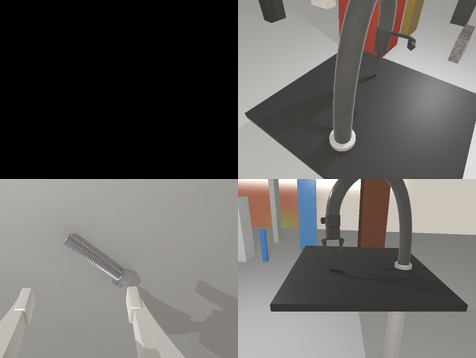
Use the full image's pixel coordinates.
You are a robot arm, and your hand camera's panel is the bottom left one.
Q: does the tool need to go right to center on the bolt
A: yes
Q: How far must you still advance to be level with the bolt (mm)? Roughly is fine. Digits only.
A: 75
